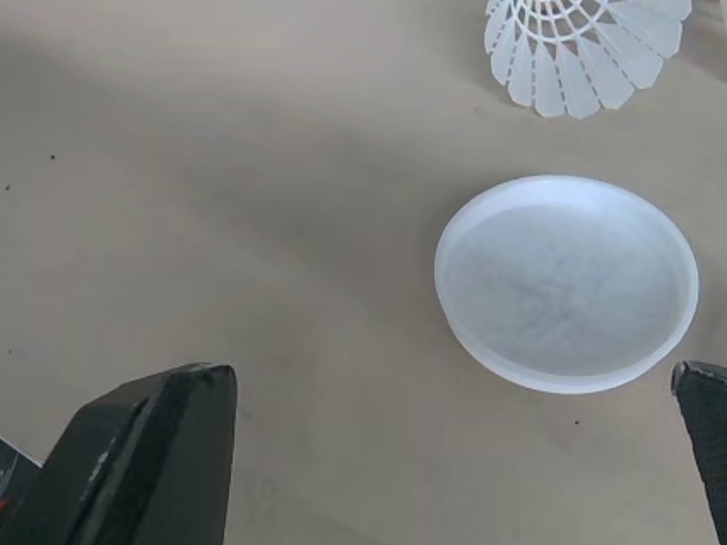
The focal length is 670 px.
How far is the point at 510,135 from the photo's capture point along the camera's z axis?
0.207 m

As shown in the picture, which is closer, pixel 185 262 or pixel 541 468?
pixel 541 468

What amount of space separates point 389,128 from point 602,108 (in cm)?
6.6

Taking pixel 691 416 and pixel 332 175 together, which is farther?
pixel 332 175

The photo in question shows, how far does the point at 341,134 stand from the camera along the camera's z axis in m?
0.217

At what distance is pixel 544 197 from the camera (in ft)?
0.615

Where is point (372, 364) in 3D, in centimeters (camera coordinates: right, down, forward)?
(0.2, 2.3, 16.4)

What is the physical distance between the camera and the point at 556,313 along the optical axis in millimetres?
165

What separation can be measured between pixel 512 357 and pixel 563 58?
0.116 meters

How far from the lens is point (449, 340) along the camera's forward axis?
0.166m

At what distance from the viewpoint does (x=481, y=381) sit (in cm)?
15.7

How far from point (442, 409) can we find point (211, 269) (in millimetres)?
78

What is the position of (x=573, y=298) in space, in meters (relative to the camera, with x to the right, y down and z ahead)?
(0.053, 0.006, 0.167)

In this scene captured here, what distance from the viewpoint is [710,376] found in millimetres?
87

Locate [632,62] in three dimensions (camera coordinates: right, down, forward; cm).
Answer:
(8.7, -6.8, 21.8)

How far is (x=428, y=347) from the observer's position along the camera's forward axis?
0.541 feet

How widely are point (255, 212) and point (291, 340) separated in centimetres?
4.8

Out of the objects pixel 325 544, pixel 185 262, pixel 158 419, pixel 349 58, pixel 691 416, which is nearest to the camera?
pixel 158 419

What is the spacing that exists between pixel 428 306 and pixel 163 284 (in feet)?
0.245

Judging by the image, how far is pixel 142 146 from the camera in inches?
8.96

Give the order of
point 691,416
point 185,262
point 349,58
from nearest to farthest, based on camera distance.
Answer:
point 691,416
point 185,262
point 349,58

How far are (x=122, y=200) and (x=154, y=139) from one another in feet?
0.090

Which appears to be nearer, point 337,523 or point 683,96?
point 337,523
